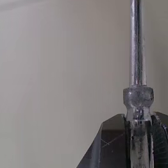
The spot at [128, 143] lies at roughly 7.2 cm from the camera.
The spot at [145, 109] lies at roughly 9.4 cm from the camera.
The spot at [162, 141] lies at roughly 7.5 cm from the camera.
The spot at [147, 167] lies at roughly 8.6 cm from the camera.
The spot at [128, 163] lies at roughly 6.4 cm from the camera.
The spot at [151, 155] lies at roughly 8.8 cm from the camera.
